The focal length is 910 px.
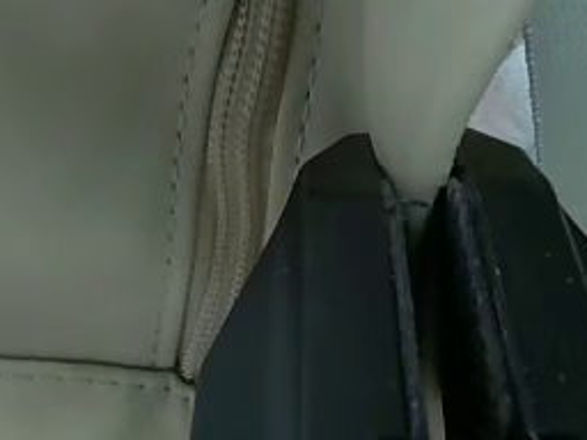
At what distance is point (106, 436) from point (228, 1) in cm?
6.7

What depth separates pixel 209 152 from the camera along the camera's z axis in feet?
0.358

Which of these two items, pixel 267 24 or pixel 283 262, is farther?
pixel 267 24

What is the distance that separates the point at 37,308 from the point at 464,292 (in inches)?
2.83

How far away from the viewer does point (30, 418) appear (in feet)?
0.440

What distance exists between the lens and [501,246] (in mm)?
71

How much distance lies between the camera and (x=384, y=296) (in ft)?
0.222

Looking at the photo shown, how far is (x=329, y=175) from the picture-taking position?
82 mm

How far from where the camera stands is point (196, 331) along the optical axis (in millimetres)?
121

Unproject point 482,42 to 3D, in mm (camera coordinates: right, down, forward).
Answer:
(17, -16, 79)

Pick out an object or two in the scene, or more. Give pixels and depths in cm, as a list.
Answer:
- zipper (244, 111): 10.6 cm

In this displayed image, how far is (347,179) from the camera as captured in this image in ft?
0.266

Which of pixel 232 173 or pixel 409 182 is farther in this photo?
pixel 232 173

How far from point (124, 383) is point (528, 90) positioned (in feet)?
0.221

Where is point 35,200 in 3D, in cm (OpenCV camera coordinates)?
(-3.2, -0.3, 11.6)

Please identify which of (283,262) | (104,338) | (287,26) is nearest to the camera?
(283,262)

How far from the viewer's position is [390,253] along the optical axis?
0.233 ft

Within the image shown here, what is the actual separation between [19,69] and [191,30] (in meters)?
0.022
